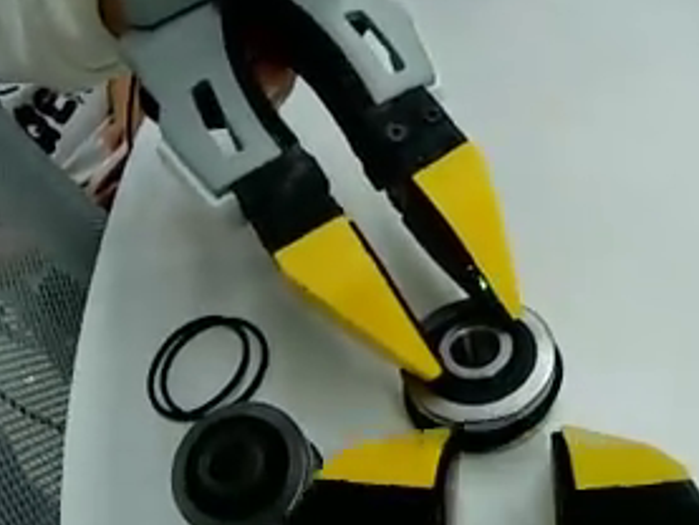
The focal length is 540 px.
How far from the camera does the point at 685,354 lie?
0.133 meters

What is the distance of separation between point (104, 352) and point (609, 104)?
0.869 ft

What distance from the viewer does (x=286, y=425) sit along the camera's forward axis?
0.446 feet

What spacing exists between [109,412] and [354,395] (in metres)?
0.095

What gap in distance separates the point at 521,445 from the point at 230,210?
0.573 feet

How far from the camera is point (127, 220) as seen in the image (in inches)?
10.89

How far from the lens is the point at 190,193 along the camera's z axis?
28.0cm

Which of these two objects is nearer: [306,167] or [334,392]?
[306,167]

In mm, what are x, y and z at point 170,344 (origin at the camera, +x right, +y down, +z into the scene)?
(-70, 33, 197)

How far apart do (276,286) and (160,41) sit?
0.100 metres

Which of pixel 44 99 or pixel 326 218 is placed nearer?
pixel 326 218

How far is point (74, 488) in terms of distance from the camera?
0.158 meters

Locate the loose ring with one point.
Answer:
[208,364]

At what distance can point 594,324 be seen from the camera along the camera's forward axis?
152 mm

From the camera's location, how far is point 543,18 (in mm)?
347

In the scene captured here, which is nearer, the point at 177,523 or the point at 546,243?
the point at 177,523

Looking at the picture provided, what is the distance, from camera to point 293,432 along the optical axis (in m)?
0.134

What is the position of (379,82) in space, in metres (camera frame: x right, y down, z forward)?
(0.007, -0.050, 0.145)
